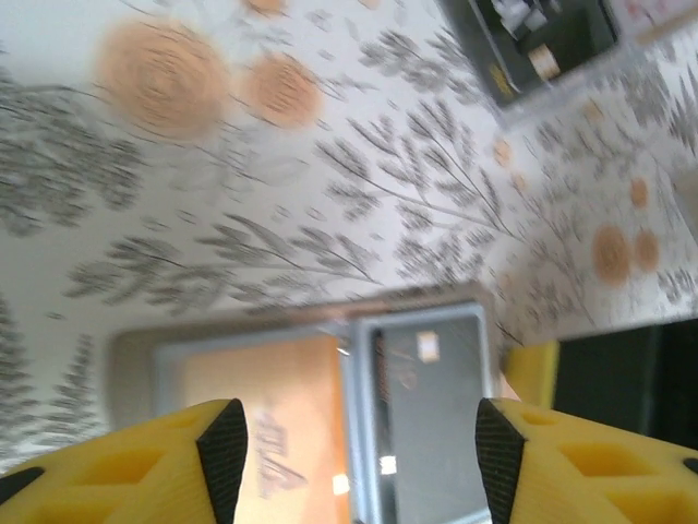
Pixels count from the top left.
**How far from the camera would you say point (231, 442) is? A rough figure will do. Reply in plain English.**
Its depth is about 9 cm.

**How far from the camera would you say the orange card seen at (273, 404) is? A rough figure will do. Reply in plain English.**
Its depth is about 15 cm.

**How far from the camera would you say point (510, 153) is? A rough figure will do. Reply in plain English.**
Its depth is about 22 cm.

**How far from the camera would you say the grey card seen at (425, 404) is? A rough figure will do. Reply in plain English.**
Its depth is about 18 cm.

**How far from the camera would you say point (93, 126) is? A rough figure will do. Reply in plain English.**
Its depth is about 13 cm.

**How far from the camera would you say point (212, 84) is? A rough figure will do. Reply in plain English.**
Its depth is about 15 cm.

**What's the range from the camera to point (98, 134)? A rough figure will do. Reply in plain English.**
Somewhere near 13 cm.

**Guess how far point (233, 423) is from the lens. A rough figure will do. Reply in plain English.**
The depth is 9 cm.

